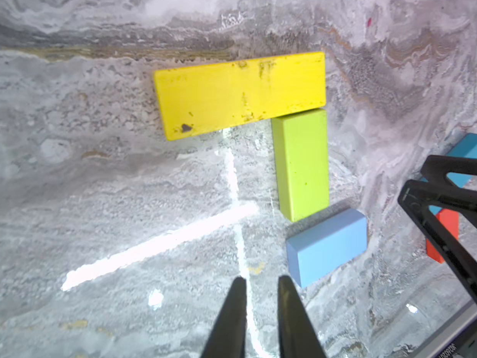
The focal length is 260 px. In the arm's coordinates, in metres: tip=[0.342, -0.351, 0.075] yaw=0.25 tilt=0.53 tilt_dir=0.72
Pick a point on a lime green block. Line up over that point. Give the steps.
Lime green block: at (302, 162)
Going straight down, the gripper lands at: (213, 212)
Gap right in the picture ≈ 0.049 m
Gap up in the picture ≈ 0.025 m
Picture right, in the arm's axes = (cos(yaw), sin(yaw)) = (cos(0.25), sin(0.25)) = (0.969, 0.247)
Picture up, in the arm's axes = (-sin(yaw), cos(yaw)) = (-0.247, 0.969)
Move = gap right × picture right + gap up × picture up = 0.049 × (0.969, 0.247) + 0.025 × (-0.247, 0.969) = (0.041, 0.036) m
Goal = tip + move = (0.342, -0.351) + (0.041, 0.036) = (0.383, -0.315) m
Distance to move = √(0.041² + 0.036²) = 0.055 m
Already lined up (within 0.02 m)? 0.055 ≥ 0.02, so no
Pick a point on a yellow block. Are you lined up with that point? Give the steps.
Yellow block: at (240, 94)
Going straight down, the gripper lands at: (213, 212)
Gap right in the picture ≈ 0.011 m
Gap up in the picture ≈ 0.063 m
Picture right, in the arm's axes = (cos(yaw), sin(yaw)) = (cos(0.25), sin(0.25)) = (0.969, 0.247)
Picture up, in the arm's axes = (-sin(yaw), cos(yaw)) = (-0.247, 0.969)
Move = gap right × picture right + gap up × picture up = 0.011 × (0.969, 0.247) + 0.063 × (-0.247, 0.969) = (-0.005, 0.064) m
Goal = tip + move = (0.342, -0.351) + (-0.005, 0.064) = (0.337, -0.287) m
Distance to move = √((-0.005)² + 0.064²) = 0.064 m
Lined up (within 0.02 m)? 0.064 ≥ 0.02, so no
